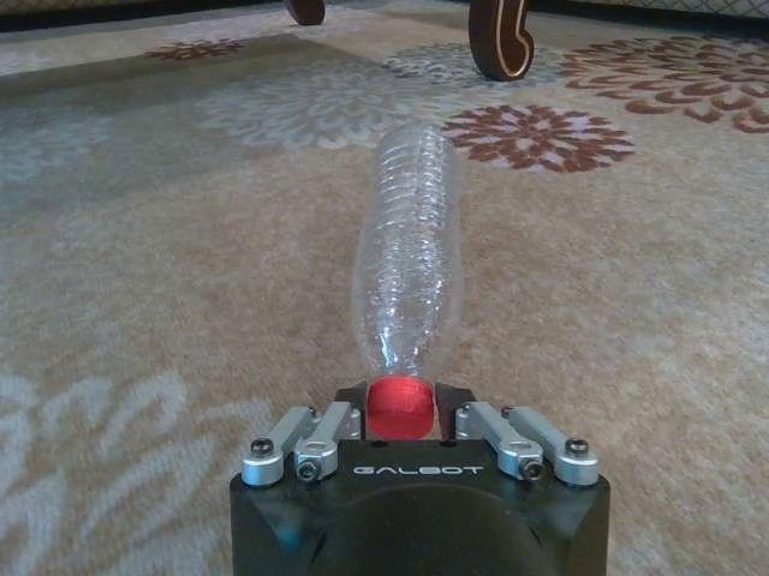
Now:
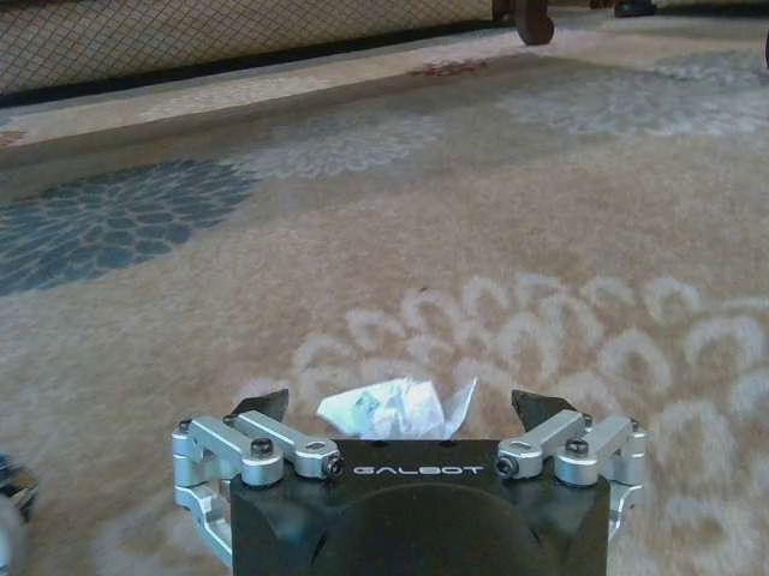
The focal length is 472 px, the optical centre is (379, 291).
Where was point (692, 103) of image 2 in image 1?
[390, 106]
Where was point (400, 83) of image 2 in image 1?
[125, 68]
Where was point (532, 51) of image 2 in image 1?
[297, 32]
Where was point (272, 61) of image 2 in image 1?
[1, 27]
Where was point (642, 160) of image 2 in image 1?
[283, 183]
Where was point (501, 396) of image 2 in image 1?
out of view
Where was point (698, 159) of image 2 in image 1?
[340, 181]
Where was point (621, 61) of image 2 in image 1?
[368, 50]
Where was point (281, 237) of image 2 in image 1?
out of view
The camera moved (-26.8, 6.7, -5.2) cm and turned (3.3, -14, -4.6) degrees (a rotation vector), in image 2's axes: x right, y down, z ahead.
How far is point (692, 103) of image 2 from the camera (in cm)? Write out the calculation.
In image 1: (390, 106)
Lens distortion: small
With the camera's turn undone = (390, 106) rotated by (-3.3, 14, 4.6) degrees = (521, 136)
Parallax in x = 521 − 692 = -171 px
Pixels from centre = 521 − 379 = 142 px
Depth = (focal length × move right − pixels from centre × move ahead) ÷ parallax = (472 × (-26.8) − 142 × (-5.2)) ÷ (-171) = (-12649.6 − (-738.4)) ÷ (-171) = -11911.2 ÷ (-171) = 69.7 cm
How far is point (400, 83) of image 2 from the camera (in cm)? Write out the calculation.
In image 1: (125, 68)
Lens distortion: small
With the camera's turn undone = (125, 68) rotated by (-3.3, 14, 4.6) degrees = (278, 105)
Parallax in x = 278 − 400 = -122 px
Pixels from centre = 278 − 379 = -101 px
Depth = (focal length × move right − pixels from centre × move ahead) ÷ parallax = (472 × (-26.8) − (-101) × (-5.2)) ÷ (-122) = (-12649.6 − 525.2) ÷ (-122) = -13174.8 ÷ (-122) = 108.0 cm
